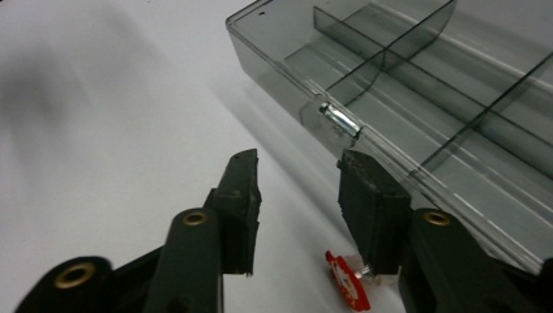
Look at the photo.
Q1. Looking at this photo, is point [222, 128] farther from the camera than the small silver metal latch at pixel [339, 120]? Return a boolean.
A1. True

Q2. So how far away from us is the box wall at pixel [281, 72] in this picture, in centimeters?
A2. 13.3cm.

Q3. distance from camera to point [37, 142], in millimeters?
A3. 202mm.

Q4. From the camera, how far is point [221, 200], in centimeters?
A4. 7.2cm.

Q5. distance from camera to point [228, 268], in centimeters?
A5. 7.2cm.

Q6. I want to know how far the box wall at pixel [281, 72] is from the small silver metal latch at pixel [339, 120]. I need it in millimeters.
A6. 41mm.

